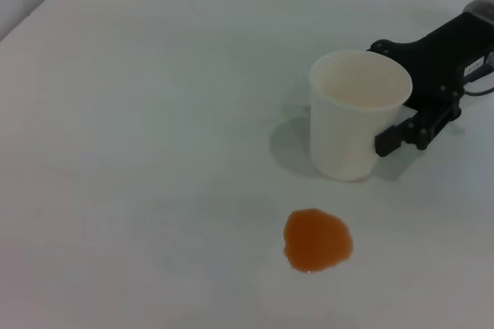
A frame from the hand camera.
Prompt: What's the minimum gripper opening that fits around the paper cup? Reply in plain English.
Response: About 6.3 cm.

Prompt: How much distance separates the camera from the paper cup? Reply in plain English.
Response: Close to 37.4 cm.

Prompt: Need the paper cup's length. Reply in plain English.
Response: 9.9 cm end to end.

